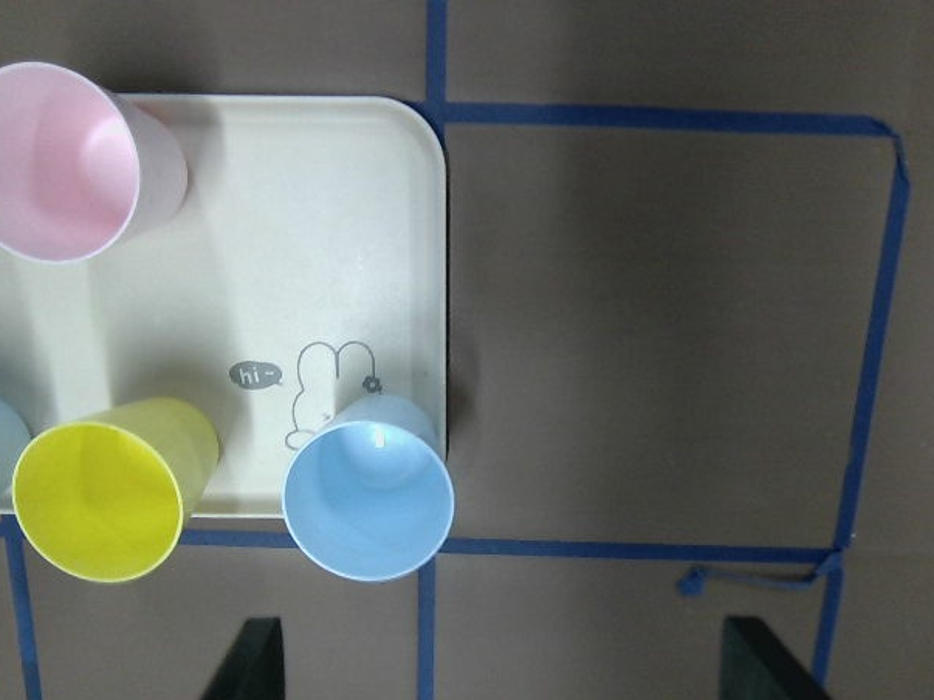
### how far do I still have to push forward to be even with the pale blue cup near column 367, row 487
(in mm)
That'd be 235mm.

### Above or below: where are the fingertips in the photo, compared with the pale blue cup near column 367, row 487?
The fingertips appear below the pale blue cup near column 367, row 487 in the photo.

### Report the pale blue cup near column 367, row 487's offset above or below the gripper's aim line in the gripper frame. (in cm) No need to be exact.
It's 3cm down in the gripper's frame.

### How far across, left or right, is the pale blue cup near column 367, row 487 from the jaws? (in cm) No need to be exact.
6cm to the left, more or less.

